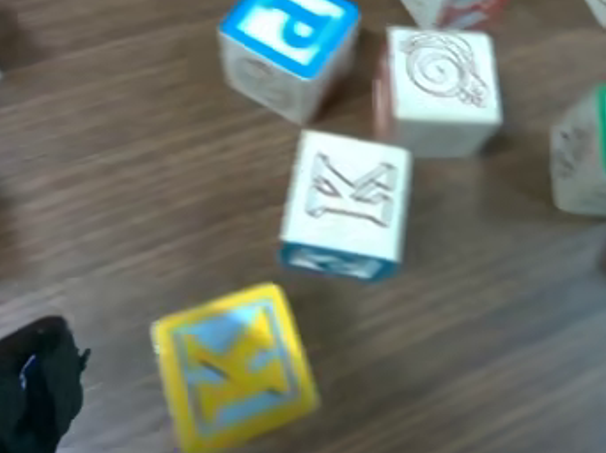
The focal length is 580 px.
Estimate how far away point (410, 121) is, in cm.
16.4
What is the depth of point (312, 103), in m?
0.178
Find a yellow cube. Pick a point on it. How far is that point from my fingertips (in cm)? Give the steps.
Where the fingertips would meet: at (354, 349), depth: about 9.5 cm
Yellow cube: at (234, 367), depth: about 12.8 cm
Ahead = object depth - fingertip depth = 12.8 - 9.5 = 3.3 cm
Right of the fingertips: about -2.7 cm
Down from the fingertips: about 1.6 cm
Distance = sqrt(ahead^2 + right^2 + down^2) = sqrt(3.3^2 + (-2.7)^2 + 1.6^2) = 4.6 cm
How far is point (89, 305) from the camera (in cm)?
15.9
